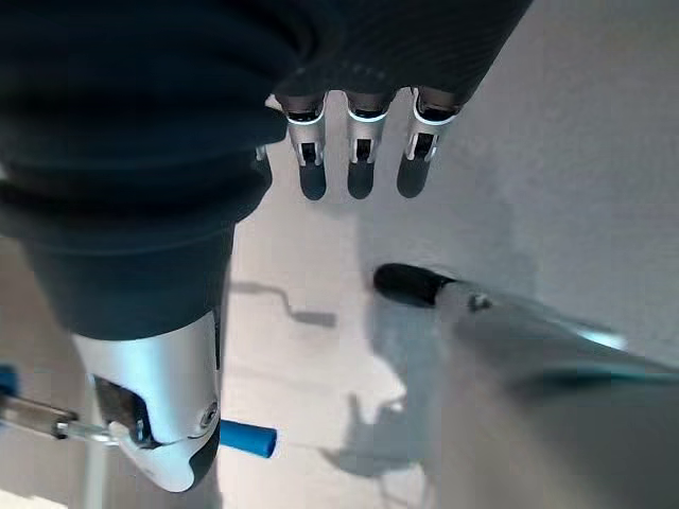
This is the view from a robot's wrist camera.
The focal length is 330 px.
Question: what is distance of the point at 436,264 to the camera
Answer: Its depth is about 23.2 inches.

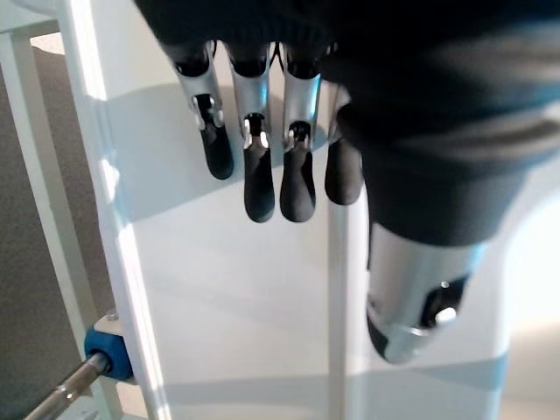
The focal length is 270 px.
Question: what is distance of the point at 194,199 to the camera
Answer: Its depth is about 6.8 inches.

